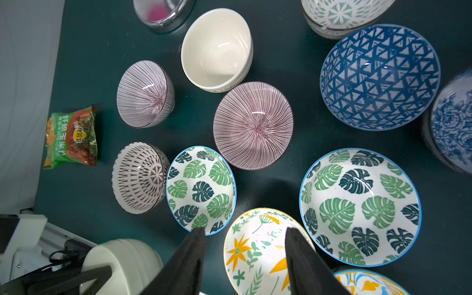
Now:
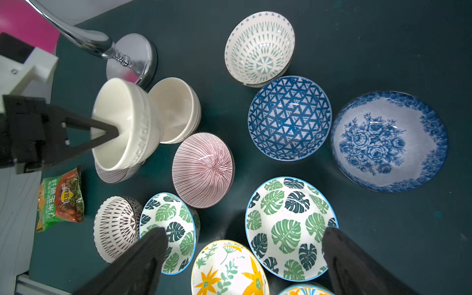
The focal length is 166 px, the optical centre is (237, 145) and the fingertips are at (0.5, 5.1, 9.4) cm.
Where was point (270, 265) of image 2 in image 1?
[323, 243]
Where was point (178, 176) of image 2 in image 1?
[218, 130]
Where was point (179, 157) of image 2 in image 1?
[223, 109]
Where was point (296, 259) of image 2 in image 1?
[351, 242]
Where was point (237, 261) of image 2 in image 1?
[272, 233]
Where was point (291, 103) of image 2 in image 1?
[370, 65]
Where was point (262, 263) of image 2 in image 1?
[315, 240]
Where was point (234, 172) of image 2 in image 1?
[291, 135]
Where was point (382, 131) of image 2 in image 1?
out of view
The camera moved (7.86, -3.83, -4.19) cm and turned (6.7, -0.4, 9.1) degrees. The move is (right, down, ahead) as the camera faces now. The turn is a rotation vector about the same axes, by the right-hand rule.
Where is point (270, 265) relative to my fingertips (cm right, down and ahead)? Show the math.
Same point in image 1: (323, 243)
Lens distortion: small
Corrected for the turn = (323, 243) rotated by (-6.7, 0.4, -9.1) degrees = (348, 255)
Parallax in x = 348 - 270 = 78 px
Pixels from centre = 348 - 237 = 111 px
Depth = (focal length * move right - pixels from centre * move ahead) / parallax = (166 * 7.86 - 111 * (-4.19)) / 78 = (1304.76 - (-465.09)) / 78 = 1769.85 / 78 = 22.7 cm
Right of the camera ≈ 4.5 cm
Down from the camera ≈ 15.3 cm
From the fingertips = (right, down, depth) - fingertips = (4.5, 15.3, 22.7) - (0.5, 5.1, 9.4) = (4.0, 10.2, 13.3) cm
Between the fingers? no
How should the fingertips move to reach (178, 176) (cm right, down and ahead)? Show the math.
Same point in image 1: (218, 130)
Lens distortion: small
Corrected for the turn = (218, 130) rotated by (-6.7, 0.4, -9.1) degrees = (219, 152)
Parallax in x = 219 - 178 = 41 px
Pixels from centre = 219 - 237 = -18 px
Depth = (focal length * move right - pixels from centre * move ahead) / parallax = (166 * 7.86 - (-18) * (-4.19)) / 41 = (1304.76 - 75.42) / 41 = 1229.34 / 41 = 30.0 cm
Right of the camera ≈ -10.8 cm
Down from the camera ≈ 5.2 cm
From the fingertips = (right, down, depth) - fingertips = (-10.8, 5.2, 30.0) - (0.5, 5.1, 9.4) = (-11.3, 0.1, 20.6) cm
Between the fingers? no
